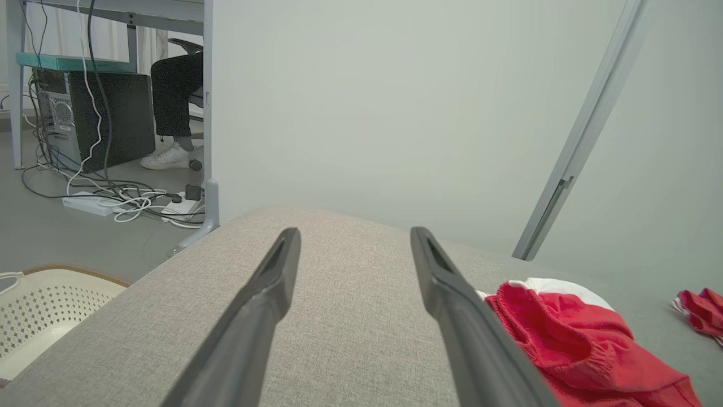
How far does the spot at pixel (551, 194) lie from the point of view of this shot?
69.7 cm.

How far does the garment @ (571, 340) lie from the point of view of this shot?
22.3 cm.

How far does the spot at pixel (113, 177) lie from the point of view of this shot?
140.1 cm.

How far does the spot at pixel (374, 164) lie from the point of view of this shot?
73.9 cm.

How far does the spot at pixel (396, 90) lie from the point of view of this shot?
66.4 cm.

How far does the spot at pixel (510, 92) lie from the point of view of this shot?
63.1 cm.

